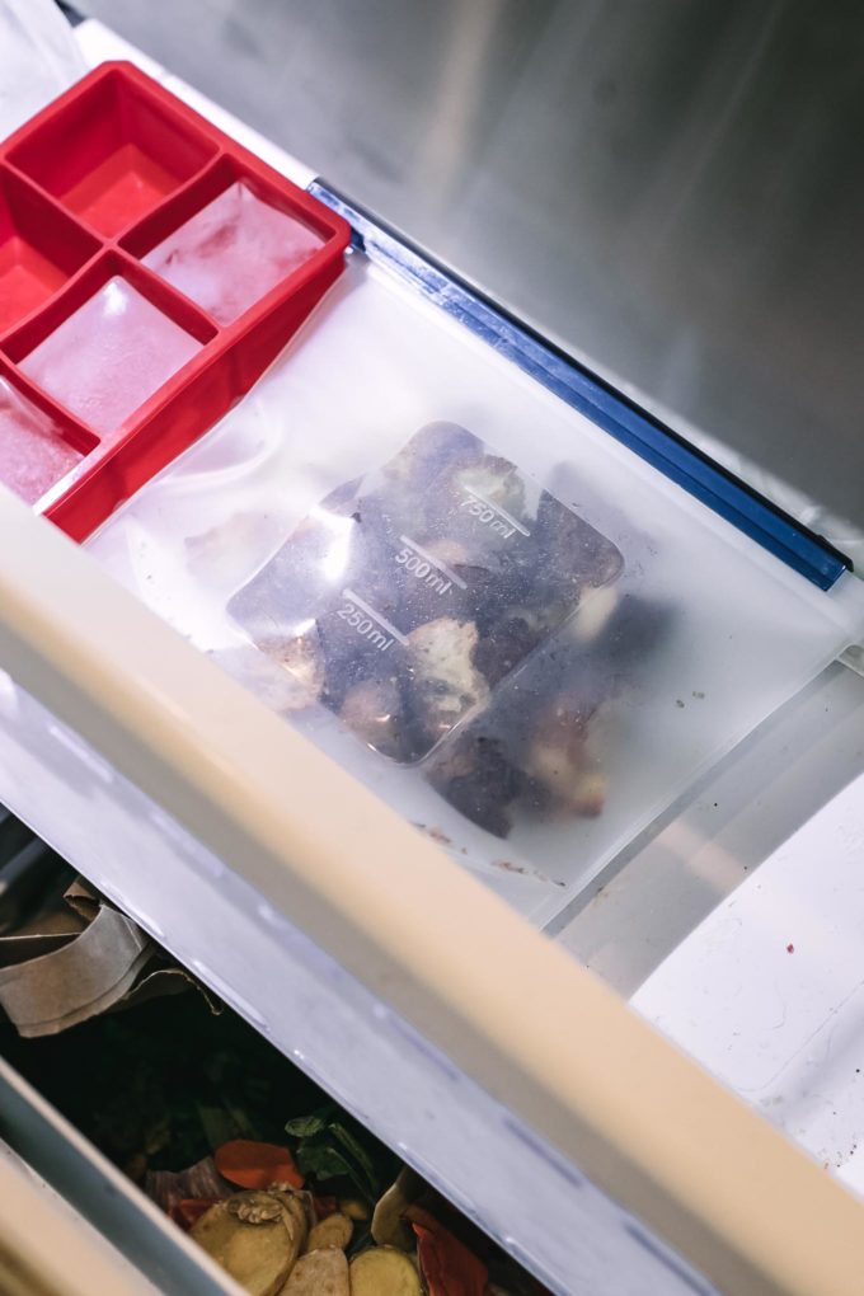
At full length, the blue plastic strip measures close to 19.9 centimetres.
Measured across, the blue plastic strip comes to 1.1 centimetres.
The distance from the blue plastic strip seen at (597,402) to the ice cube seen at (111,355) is 14.8 centimetres.
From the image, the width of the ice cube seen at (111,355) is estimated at 4.4 centimetres.
